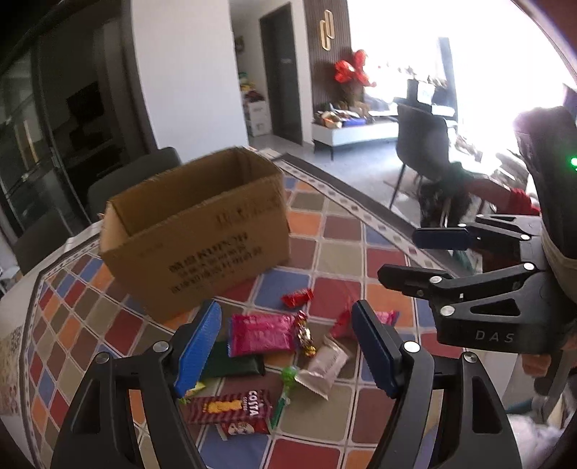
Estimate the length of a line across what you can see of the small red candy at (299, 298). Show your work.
Real size ~ 4.0 cm
Edges: (284, 303), (313, 294)
Apparent size = sqrt((313 - 284)**2 + (303 - 294)**2) = 30 px
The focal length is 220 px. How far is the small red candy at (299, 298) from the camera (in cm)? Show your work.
Depth = focal length * real size / apparent size = 220 * 4.0 / 30 = 29.3 cm
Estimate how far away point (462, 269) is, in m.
0.290
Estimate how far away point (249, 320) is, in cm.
25.3
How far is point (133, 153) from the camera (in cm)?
119.6
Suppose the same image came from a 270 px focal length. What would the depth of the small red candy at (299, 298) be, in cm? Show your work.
Depth = focal length * real size / apparent size = 270 * 4.0 / 30 = 36.0 cm
